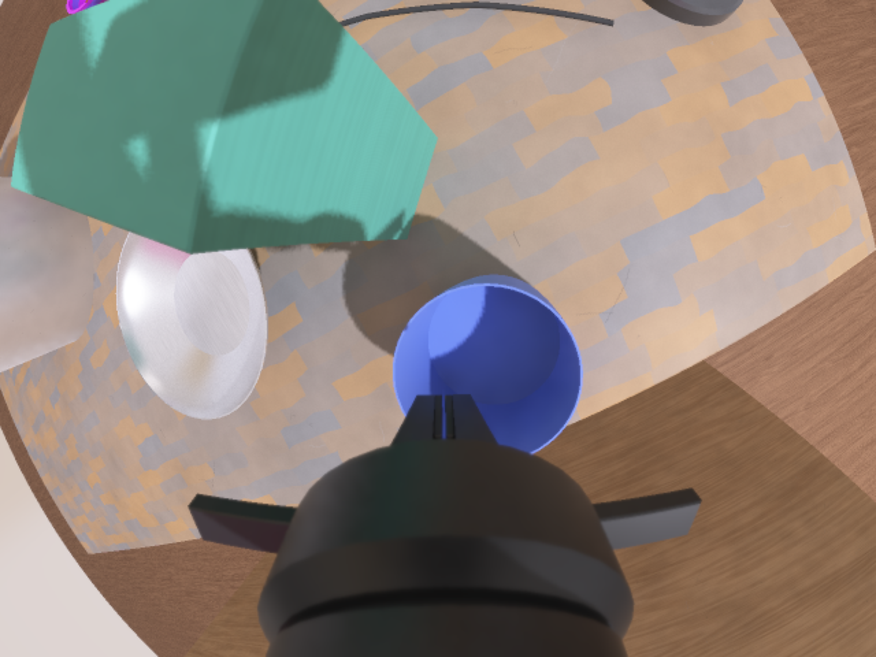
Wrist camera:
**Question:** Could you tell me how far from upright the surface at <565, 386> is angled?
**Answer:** 2 deg

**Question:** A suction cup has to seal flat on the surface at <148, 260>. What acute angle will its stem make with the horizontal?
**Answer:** 50 deg

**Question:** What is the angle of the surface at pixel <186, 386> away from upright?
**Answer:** 48 deg

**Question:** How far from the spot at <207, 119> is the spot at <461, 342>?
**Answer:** 8 inches

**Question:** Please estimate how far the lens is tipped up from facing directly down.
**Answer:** 17 deg

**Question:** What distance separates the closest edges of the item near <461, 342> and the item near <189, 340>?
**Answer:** 3 inches

